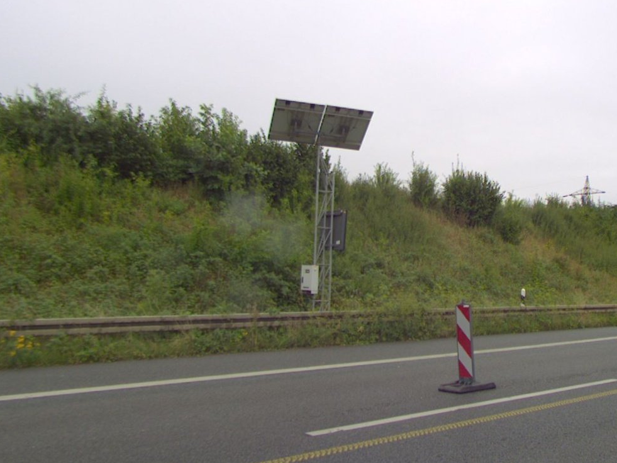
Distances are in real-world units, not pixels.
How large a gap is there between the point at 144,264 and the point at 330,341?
6002 millimetres

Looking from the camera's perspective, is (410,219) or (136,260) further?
(410,219)

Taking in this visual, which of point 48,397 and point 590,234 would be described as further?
point 590,234

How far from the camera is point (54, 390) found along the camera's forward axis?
857 cm

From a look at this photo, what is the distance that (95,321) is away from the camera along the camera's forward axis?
12.2 meters

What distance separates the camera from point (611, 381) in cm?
890

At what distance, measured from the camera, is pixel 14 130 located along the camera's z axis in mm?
20234

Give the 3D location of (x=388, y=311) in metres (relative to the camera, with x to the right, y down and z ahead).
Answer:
(2.05, 1.96, 15.73)

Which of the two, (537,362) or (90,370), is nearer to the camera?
(90,370)

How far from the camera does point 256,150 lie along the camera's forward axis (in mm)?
25194

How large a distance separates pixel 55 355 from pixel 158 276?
224 inches

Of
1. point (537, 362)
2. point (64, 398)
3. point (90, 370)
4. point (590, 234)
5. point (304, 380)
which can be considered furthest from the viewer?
point (590, 234)

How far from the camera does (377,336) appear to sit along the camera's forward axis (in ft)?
51.1

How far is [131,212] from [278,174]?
6.92 meters

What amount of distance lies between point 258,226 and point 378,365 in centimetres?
1241

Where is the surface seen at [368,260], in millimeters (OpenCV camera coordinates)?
(2227, 1024, 22828)

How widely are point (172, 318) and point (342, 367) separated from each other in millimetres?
4099

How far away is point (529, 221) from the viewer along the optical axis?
36.5 m

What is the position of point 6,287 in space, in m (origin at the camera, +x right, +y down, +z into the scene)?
(-6.94, 1.29, 15.22)

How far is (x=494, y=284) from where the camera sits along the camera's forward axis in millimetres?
25203

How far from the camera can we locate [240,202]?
2447 cm

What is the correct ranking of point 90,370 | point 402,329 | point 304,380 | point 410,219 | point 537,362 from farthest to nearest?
point 410,219 → point 402,329 → point 537,362 → point 90,370 → point 304,380

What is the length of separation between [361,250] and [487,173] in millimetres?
15034
